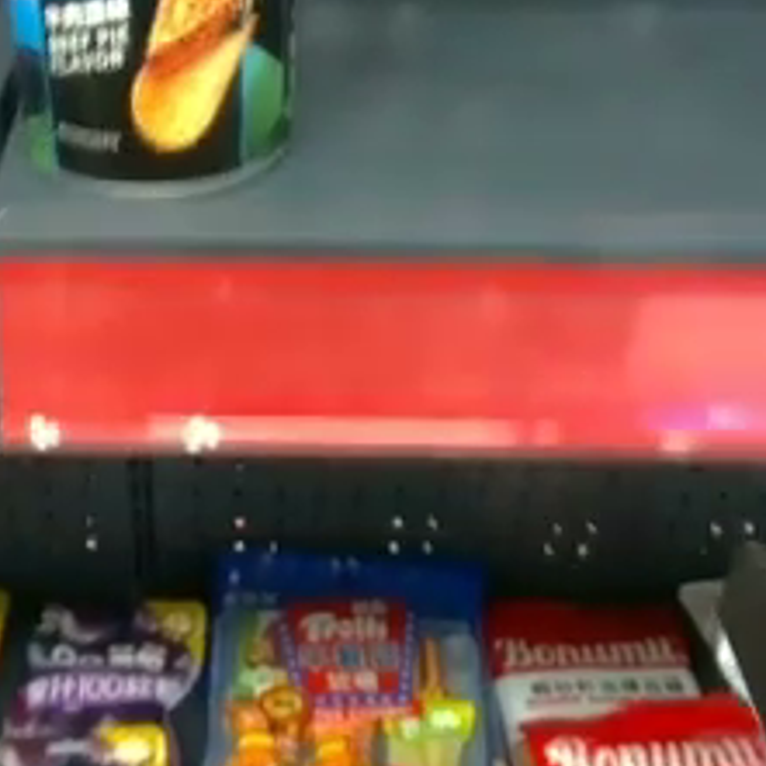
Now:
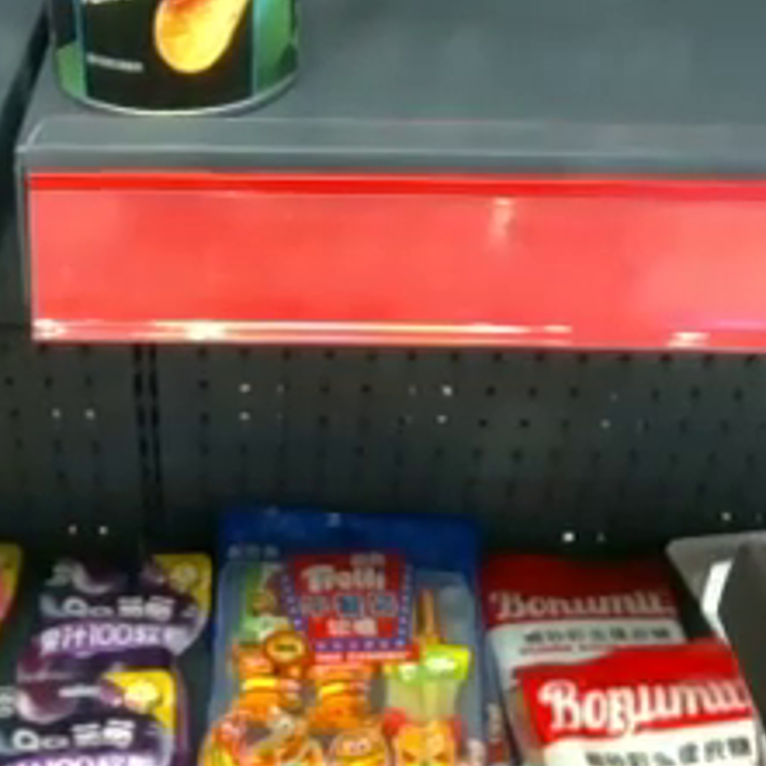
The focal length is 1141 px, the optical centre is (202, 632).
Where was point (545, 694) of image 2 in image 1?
[553, 752]
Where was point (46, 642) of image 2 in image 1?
[34, 694]
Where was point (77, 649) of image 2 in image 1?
[66, 703]
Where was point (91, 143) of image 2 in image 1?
[60, 230]
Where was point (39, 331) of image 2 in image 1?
[7, 425]
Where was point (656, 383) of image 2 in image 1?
hidden
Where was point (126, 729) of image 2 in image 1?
out of view
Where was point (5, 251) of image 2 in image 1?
out of view
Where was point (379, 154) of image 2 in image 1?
[382, 242]
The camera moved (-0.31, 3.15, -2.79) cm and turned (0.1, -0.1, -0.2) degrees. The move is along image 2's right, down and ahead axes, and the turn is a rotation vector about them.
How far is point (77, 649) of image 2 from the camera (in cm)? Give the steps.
In image 1: (66, 703)
Lens distortion: small
Without the rotation = (66, 703) rotated by (-0.1, 0.1, 0.2) degrees = (68, 705)
Parallax in y = 705 − 649 = 56 px
Pixels from centre = 705 − 632 = 73 px
Depth = (focal length × move down − pixels from centre × move ahead) ÷ parallax = (1141 × 3.15 − 73 × (-2.79)) ÷ 56 = (3594.15 − (-203.67)) ÷ 56 = 3797.82 ÷ 56 = 67.8 cm
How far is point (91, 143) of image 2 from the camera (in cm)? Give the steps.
In image 1: (60, 230)
Lens distortion: small
Without the rotation = (60, 230) rotated by (-0.1, 0.1, 0.2) degrees = (64, 232)
Parallax in y = 232 − 143 = 89 px
Pixels from centre = 232 − 632 = -400 px
Depth = (focal length × move down − pixels from centre × move ahead) ÷ parallax = (1141 × 3.15 − (-400) × (-2.79)) ÷ 89 = (3594.15 − 1116) ÷ 89 = 2478.15 ÷ 89 = 27.8 cm
